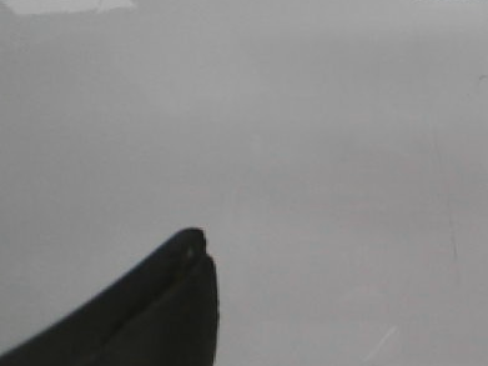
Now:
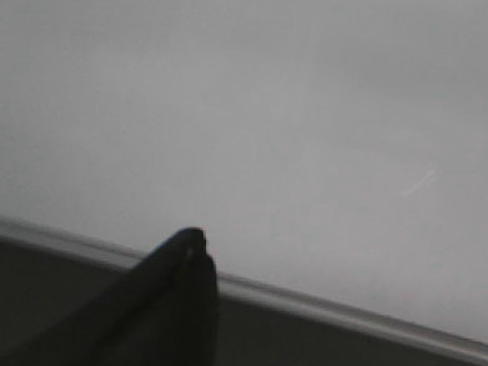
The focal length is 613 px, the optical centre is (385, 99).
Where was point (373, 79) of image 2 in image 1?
[277, 221]
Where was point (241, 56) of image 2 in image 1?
[146, 228]
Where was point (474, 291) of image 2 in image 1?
out of view
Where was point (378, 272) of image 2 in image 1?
out of view
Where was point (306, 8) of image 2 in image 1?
[201, 166]
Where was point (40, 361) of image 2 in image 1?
on the gripper
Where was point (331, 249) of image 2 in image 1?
out of view
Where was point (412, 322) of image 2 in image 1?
out of view
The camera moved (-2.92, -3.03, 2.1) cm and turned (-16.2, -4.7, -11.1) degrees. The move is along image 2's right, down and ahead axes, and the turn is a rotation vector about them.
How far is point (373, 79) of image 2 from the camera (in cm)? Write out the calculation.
In image 1: (277, 221)
Lens distortion: small
Corrected for the turn = (277, 221) rotated by (16.2, 4.7, 11.1) degrees = (325, 29)
Parallax in y = 29 - 79 = -50 px
Pixels from centre = 29 - 99 = -70 px
Depth = (focal length * move down - pixels from centre * move ahead) / parallax = (613 * (-3.03) - (-70) * 2.1) / (-50) = (-1857.39 - (-147)) / (-50) = -1710.39 / (-50) = 34.2 cm
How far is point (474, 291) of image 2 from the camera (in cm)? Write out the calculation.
In image 1: out of view, so can't triangulate
Estimated depth: about 38.6 cm
